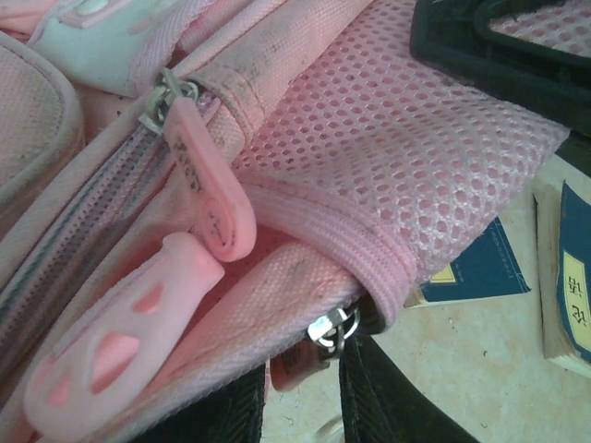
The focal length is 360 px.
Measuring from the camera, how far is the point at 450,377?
0.266 metres

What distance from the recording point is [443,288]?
279 millimetres

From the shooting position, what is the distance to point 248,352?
0.216ft

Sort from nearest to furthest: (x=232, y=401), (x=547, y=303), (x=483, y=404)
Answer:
(x=232, y=401) → (x=483, y=404) → (x=547, y=303)

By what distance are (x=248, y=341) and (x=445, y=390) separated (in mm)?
249

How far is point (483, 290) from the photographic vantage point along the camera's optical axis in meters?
0.298

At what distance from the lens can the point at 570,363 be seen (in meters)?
0.297

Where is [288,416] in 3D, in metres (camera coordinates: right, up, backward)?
(-0.003, -0.118, -0.217)

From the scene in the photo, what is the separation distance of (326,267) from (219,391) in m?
0.030

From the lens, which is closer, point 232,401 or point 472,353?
point 232,401

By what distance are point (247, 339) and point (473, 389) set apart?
0.268m

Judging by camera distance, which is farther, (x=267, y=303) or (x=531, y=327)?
(x=531, y=327)

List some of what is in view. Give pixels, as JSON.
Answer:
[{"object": "mesh side pocket", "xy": [416, 166]}]

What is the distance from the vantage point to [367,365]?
2.76 inches

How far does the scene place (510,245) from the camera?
341 mm

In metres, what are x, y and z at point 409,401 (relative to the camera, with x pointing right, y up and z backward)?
(0.020, -0.030, -0.060)

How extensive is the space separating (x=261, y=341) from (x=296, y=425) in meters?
0.180

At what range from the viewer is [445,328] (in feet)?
0.931
